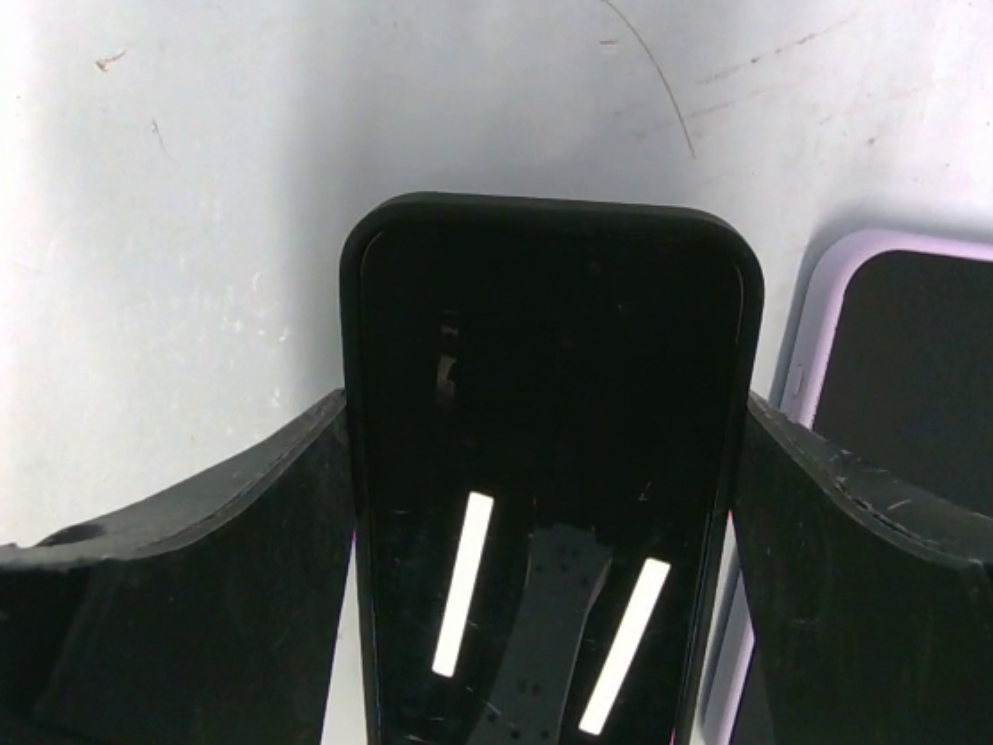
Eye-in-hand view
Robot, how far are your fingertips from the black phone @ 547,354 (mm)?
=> 21
